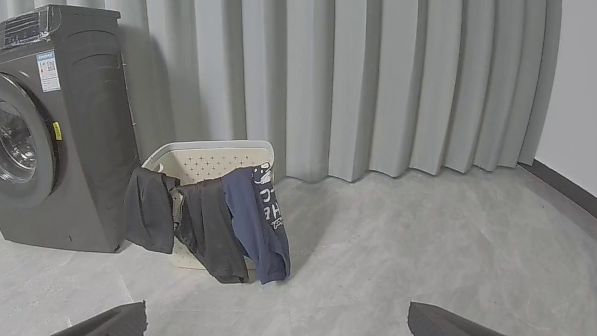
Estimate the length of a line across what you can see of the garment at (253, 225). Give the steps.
True size ≈ 13.4 cm
Edge pixels: (233, 230), (282, 219)
Size in pixels = √((282 − 233)² + (230 − 219)²) = 50 px
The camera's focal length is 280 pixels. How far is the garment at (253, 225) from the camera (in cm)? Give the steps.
Distance from the camera = focal length × true size / size in pixels = 280 × 13.4 / 50 = 75.0 cm
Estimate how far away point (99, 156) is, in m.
0.85
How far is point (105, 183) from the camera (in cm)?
88.5
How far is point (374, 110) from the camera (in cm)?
129.2
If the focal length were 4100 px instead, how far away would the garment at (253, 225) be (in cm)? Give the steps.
Distance from the camera = focal length × true size / size in pixels = 4100 × 13.4 / 50 = 1098.8 cm
